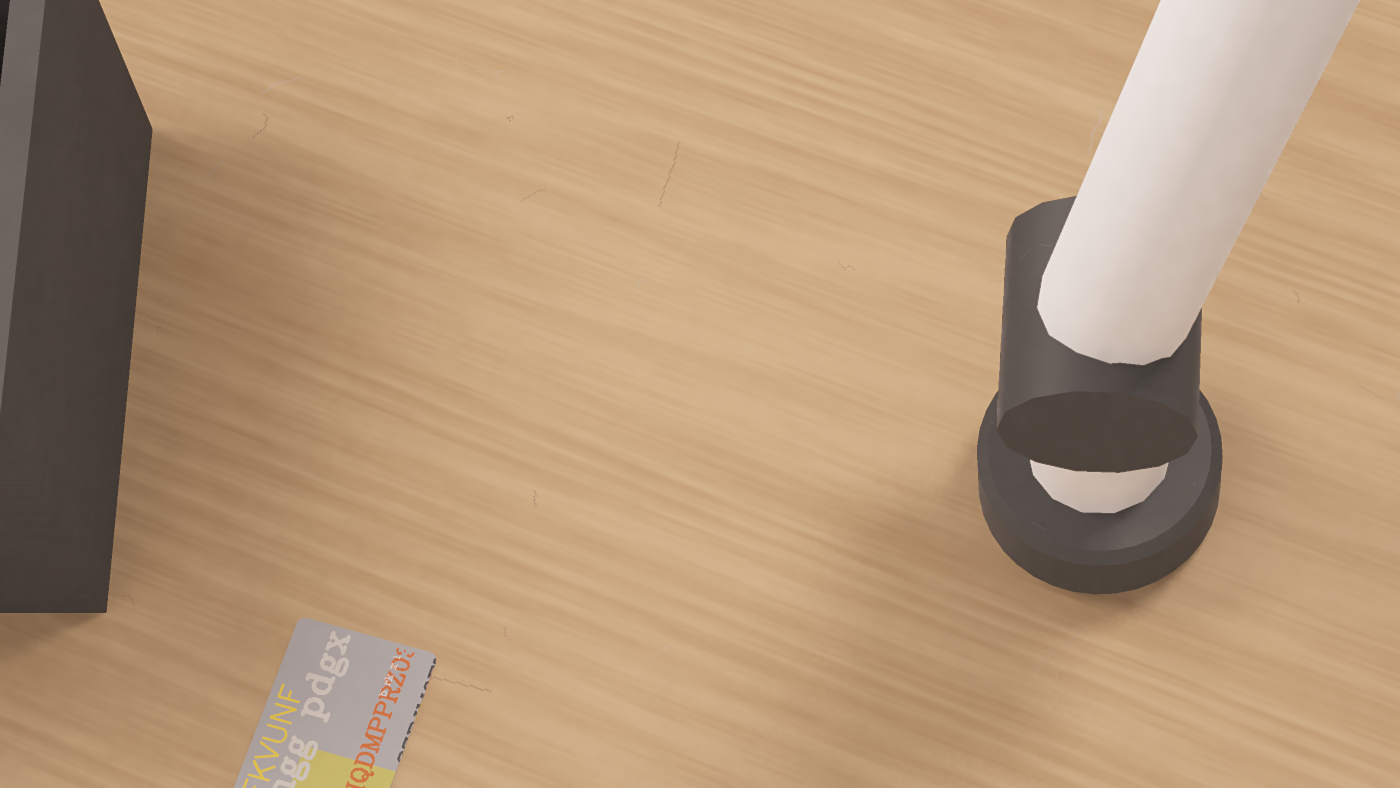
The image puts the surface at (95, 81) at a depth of 153 cm.
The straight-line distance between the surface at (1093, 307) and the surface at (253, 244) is 39 cm.
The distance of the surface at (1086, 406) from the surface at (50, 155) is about 37 cm.
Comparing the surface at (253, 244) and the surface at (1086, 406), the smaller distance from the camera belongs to the surface at (1086, 406).
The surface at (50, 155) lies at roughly 146 cm from the camera.
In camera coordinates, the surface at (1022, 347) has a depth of 139 cm.
